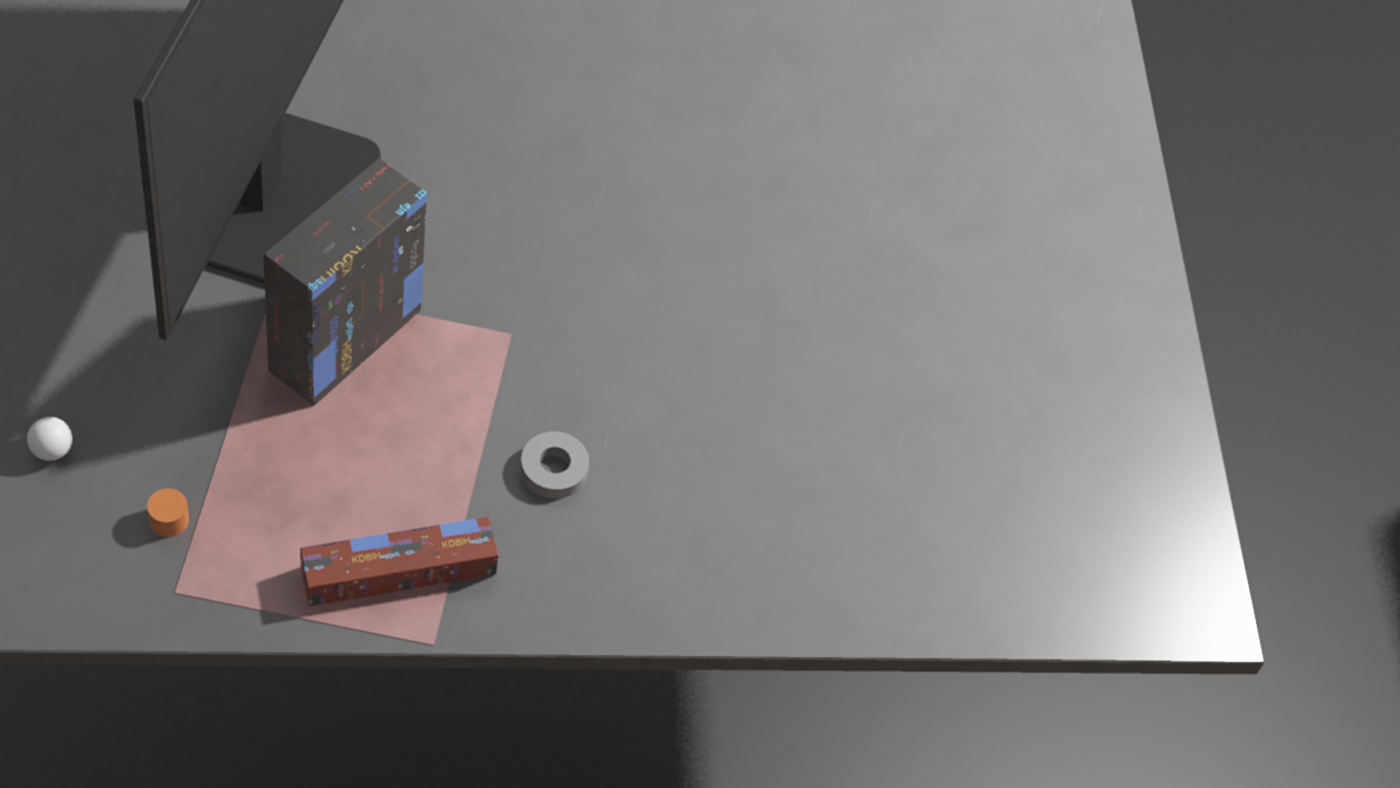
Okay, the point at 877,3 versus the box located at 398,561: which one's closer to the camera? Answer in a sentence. Of the point at 877,3 and the box located at 398,561, nearest the camera position is the box located at 398,561.
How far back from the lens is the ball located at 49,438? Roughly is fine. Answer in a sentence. Looking through the camera, the ball located at 49,438 is about 8 ft away.
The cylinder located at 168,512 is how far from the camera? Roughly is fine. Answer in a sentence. Seen from the camera, the cylinder located at 168,512 lies at a depth of 8 ft.
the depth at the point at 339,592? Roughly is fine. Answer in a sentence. The distance from the camera to the point at 339,592 is 8 ft.
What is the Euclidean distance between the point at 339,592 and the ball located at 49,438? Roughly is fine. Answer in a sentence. The actual distance between the point at 339,592 and the ball located at 49,438 is close to 1 ft.
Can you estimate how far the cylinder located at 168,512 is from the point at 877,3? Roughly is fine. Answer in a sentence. In the real scene, the point at 877,3 and the cylinder located at 168,512 are separated by 4 ft, point to point.
